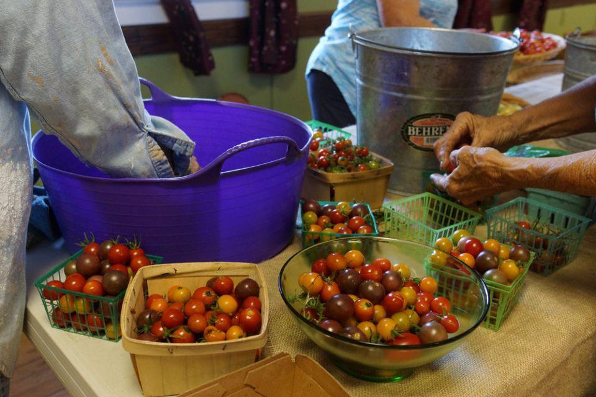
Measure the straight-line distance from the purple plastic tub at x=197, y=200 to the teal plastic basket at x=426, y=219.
42.3 cm.
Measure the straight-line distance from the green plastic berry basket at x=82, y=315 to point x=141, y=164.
21.7 cm.
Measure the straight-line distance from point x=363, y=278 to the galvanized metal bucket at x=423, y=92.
45.3 cm.
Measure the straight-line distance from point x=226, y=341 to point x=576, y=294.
54.7 cm.
